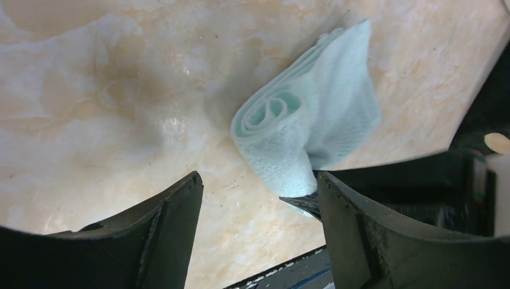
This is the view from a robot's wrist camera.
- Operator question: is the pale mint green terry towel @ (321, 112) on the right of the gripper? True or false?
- True
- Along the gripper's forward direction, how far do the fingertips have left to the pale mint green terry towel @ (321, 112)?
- 7.5 centimetres
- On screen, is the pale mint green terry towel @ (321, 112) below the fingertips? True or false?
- False
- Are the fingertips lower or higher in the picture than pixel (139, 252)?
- Higher
